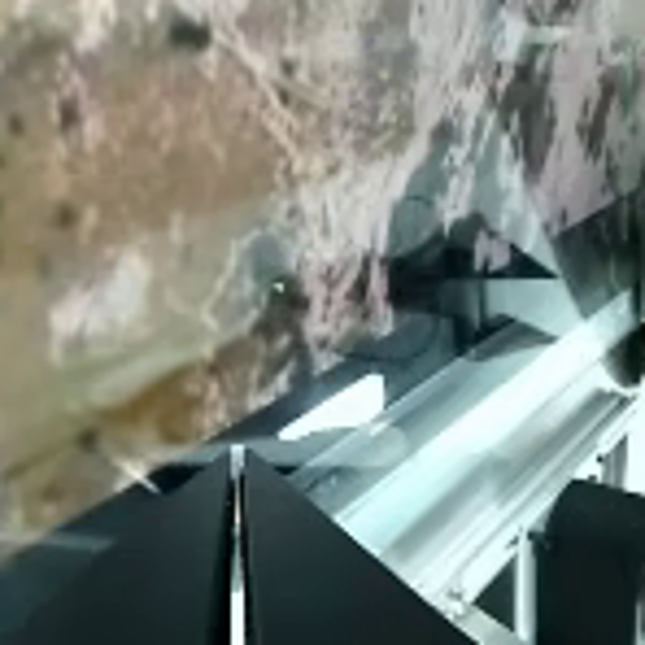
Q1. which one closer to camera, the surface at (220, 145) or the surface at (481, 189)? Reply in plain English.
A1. That's the surface at (220, 145).

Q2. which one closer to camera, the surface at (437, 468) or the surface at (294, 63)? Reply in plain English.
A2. That's the surface at (294, 63).

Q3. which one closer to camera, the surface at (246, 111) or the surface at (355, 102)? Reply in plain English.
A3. That's the surface at (246, 111).

